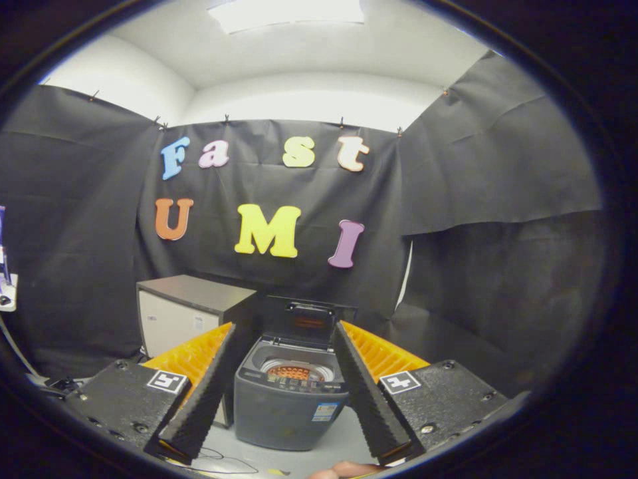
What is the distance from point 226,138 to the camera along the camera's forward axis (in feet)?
3.76

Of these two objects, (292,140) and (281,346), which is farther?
(292,140)

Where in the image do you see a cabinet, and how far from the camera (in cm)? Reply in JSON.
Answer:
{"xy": [187, 313], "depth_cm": 49.9}

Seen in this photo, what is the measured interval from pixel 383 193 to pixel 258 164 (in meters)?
0.75

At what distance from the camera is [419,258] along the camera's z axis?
1.01 metres

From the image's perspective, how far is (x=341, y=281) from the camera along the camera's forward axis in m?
1.16

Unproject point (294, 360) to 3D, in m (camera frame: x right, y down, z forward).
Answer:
(-0.078, 0.538, 0.705)

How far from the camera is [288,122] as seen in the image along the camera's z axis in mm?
1185

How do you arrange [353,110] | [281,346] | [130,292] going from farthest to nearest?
[353,110]
[130,292]
[281,346]

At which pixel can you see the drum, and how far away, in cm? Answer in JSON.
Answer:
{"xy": [294, 372], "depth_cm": 68.0}

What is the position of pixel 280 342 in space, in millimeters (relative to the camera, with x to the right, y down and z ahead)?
(-138, 460, 730)

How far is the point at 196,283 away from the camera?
0.74 m

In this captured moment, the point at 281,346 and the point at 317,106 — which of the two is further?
the point at 317,106

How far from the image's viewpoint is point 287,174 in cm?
117.0

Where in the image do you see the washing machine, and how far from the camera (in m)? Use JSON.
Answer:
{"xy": [290, 398], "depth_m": 0.416}

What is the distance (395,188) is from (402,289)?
646 millimetres

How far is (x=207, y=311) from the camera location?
50.2cm

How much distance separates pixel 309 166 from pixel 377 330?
3.750 feet

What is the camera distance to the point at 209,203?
112.5 cm

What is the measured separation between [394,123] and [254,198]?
1.14 meters
